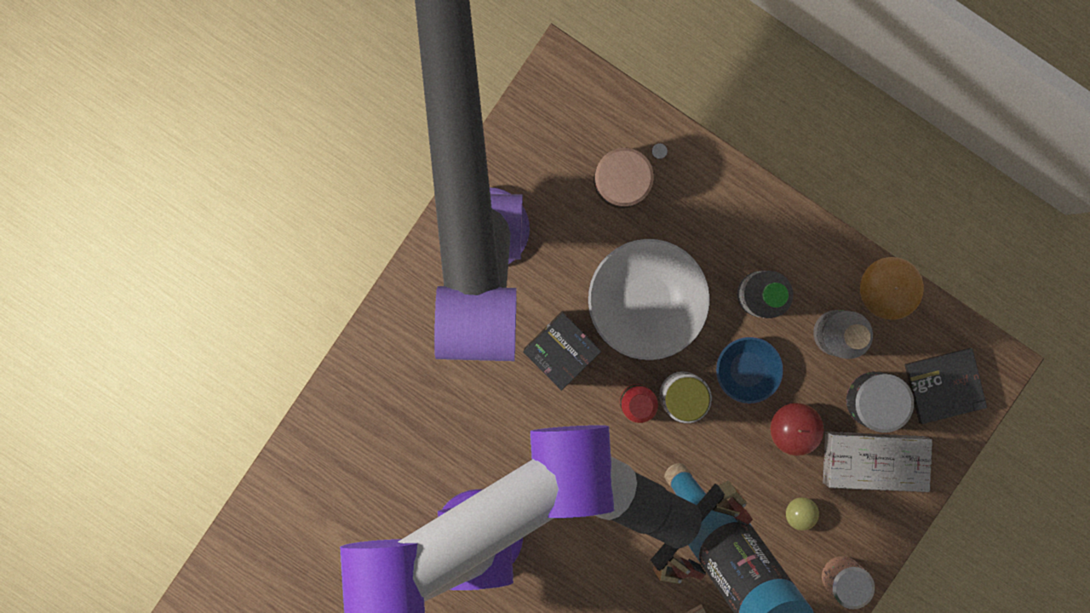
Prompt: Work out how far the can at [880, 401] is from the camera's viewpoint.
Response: 3.22 m

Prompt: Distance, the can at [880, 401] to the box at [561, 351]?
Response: 0.42 m

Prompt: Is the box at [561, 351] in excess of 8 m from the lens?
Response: No

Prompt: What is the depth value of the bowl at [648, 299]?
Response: 3.32 m

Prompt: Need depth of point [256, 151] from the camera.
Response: 3.93 m

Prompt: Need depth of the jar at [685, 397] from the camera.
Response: 3.20 m

